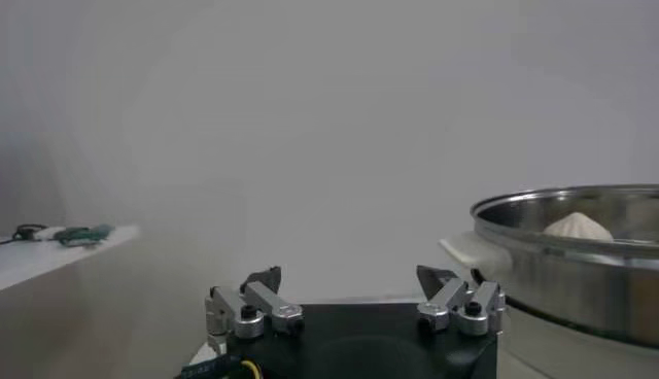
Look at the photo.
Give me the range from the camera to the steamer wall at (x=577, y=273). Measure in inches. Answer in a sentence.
The steamer wall at (x=577, y=273) is at a depth of 9.8 inches.
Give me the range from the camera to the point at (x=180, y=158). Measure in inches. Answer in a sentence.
The point at (x=180, y=158) is at a depth of 26.2 inches.
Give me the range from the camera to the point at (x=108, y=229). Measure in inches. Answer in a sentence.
The point at (x=108, y=229) is at a depth of 22.6 inches.
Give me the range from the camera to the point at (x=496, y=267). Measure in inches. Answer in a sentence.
The point at (x=496, y=267) is at a depth of 12.0 inches.
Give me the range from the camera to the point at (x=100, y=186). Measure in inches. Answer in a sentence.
The point at (x=100, y=186) is at a depth of 26.9 inches.
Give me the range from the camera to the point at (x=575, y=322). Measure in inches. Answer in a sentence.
The point at (x=575, y=322) is at a depth of 10.1 inches.
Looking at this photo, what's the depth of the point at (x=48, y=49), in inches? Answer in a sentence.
The estimated depth of the point at (x=48, y=49) from the camera is 25.4 inches.
